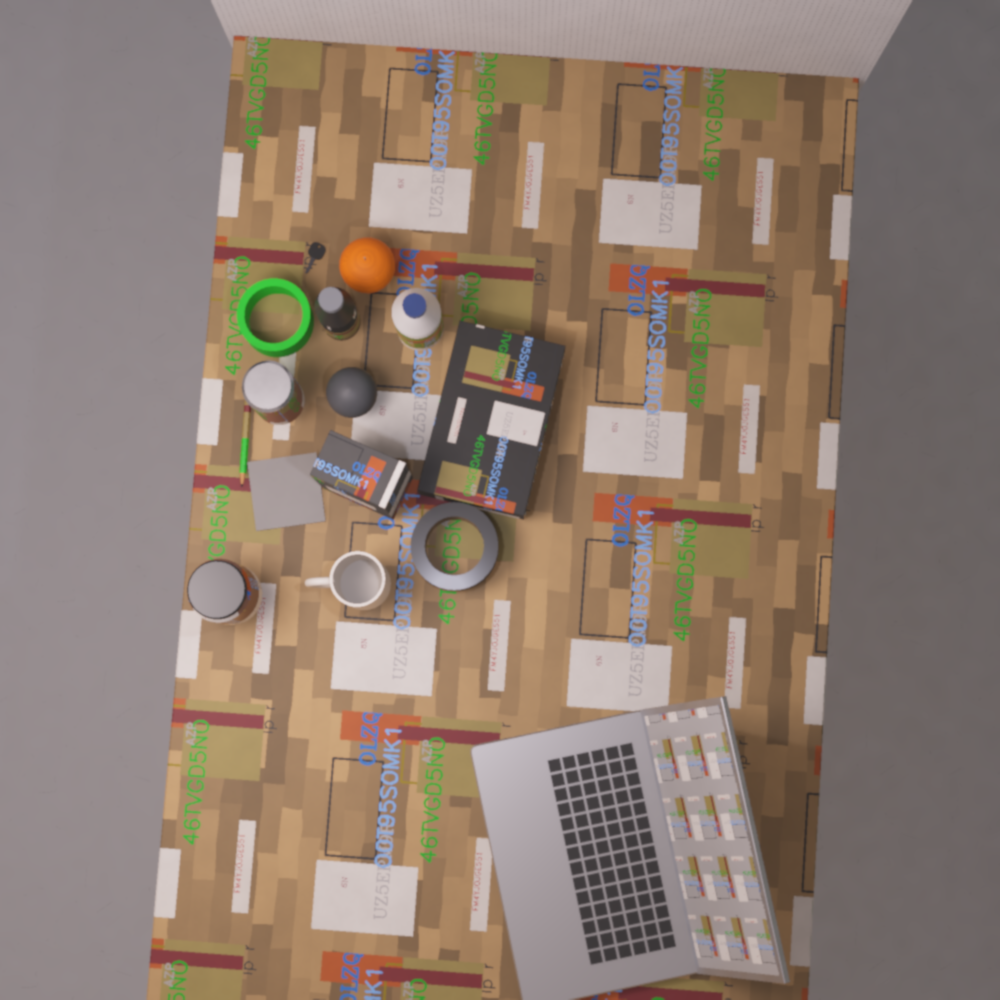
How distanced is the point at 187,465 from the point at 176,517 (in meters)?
0.096

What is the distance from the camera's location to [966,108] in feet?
11.016

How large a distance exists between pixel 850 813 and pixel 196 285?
1506 mm

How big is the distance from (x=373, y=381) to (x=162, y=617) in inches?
41.98

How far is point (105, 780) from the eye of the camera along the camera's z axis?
3.249m

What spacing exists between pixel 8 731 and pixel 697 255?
5.200 feet

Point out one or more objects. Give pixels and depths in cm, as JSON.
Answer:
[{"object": "can", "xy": [273, 392], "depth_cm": 229.7}, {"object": "ball", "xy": [351, 392], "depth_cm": 235.3}]

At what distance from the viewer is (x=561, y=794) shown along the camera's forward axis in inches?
92.59

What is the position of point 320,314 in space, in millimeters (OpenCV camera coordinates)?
(-227, -234, 2315)

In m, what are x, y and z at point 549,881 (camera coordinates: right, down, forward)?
(0.063, 0.487, 2.342)

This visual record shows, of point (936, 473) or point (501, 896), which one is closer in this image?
point (501, 896)

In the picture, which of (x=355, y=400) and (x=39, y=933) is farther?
(x=39, y=933)

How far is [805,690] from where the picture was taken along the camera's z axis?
2.375 m

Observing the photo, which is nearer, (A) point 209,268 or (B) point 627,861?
(B) point 627,861

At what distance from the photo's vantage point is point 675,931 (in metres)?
2.334

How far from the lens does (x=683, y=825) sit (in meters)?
2.303

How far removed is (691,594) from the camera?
238.9cm

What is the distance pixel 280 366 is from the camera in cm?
230.1
